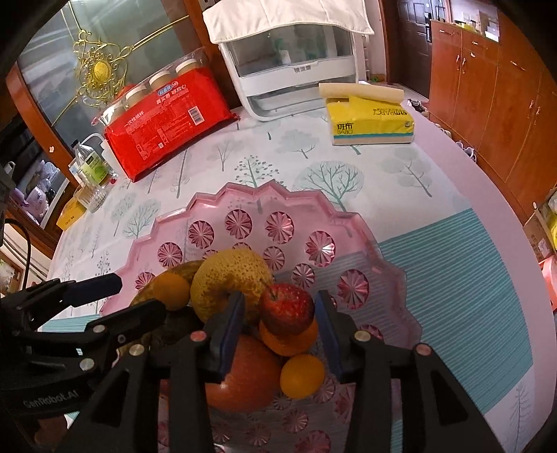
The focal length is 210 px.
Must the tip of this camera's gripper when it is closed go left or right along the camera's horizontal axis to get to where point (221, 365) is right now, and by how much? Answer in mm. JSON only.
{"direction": "left", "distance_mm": 23}

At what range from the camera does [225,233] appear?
21.3 centimetres

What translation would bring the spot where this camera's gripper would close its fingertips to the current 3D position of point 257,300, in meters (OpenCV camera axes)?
(-0.017, 0.009, 0.023)

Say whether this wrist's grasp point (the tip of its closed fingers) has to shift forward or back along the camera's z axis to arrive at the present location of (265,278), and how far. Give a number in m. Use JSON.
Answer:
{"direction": "forward", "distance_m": 0.030}

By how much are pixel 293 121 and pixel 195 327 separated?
394mm

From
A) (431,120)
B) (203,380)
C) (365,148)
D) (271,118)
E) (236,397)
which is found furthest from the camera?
(431,120)

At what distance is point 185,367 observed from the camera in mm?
59

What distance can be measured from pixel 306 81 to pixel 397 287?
0.39 metres

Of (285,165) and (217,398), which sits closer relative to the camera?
(217,398)

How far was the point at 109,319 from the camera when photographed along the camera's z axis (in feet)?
0.26

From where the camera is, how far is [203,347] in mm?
73

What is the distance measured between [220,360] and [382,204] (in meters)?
0.24

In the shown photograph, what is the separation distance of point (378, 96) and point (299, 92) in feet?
0.54

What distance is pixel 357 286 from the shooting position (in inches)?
5.71

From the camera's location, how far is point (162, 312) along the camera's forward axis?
0.376 ft

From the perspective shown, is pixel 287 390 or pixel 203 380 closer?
pixel 203 380

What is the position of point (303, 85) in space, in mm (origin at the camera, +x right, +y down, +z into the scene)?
(47, -295, 328)

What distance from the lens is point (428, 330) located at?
148mm

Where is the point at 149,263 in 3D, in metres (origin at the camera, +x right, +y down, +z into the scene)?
(-0.142, 0.026, 0.201)

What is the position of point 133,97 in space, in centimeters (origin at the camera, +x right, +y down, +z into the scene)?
(-33.2, -32.5, 31.6)

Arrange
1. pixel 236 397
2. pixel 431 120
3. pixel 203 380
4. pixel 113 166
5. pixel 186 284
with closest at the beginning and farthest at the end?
pixel 203 380 → pixel 236 397 → pixel 186 284 → pixel 113 166 → pixel 431 120

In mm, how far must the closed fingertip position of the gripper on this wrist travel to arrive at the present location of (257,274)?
34

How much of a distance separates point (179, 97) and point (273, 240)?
1.335 feet

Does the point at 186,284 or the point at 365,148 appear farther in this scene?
the point at 365,148

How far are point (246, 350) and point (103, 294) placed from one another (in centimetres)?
13.0

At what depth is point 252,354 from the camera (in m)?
0.13

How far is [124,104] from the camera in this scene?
12.48 inches
